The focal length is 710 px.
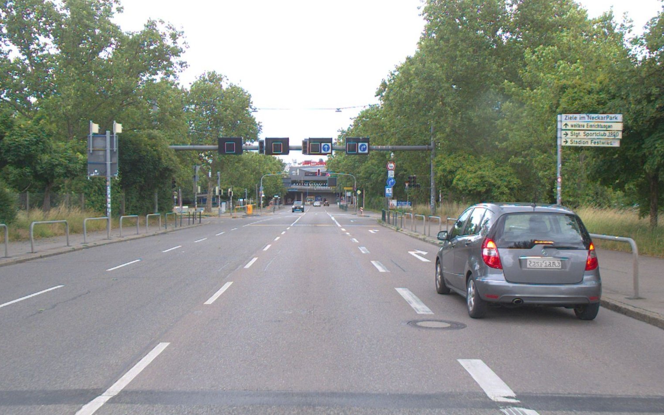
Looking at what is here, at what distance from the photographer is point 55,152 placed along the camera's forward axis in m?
32.1

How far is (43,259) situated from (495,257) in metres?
15.0

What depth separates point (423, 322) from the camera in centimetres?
926

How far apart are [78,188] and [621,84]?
3075 centimetres

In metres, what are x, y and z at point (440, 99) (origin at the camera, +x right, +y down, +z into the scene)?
(6.92, -6.60, 45.31)

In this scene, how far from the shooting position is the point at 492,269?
9.00 metres

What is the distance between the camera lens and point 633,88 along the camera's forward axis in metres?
17.9

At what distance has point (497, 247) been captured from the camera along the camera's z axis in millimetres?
9198

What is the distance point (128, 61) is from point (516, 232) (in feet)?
103

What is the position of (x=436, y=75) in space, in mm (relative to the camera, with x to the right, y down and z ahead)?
(6519, -7857, 44203)

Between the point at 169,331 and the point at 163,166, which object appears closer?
the point at 169,331

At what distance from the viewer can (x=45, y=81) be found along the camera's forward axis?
39.3 meters

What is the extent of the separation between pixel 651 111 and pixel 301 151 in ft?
124

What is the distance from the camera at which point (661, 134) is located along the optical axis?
19959 mm

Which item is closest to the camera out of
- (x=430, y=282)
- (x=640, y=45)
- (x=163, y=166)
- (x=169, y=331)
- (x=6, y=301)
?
(x=169, y=331)

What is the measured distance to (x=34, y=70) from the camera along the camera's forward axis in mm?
41251

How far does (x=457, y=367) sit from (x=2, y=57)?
41.8 meters

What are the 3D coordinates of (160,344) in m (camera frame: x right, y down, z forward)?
(-1.85, 1.40, 7.64)

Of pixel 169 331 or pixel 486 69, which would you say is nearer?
pixel 169 331

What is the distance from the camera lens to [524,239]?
9.11 meters

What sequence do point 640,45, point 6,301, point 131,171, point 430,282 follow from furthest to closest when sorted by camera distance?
point 131,171, point 640,45, point 430,282, point 6,301

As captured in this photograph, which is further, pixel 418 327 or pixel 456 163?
pixel 456 163

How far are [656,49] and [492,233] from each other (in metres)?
10.8
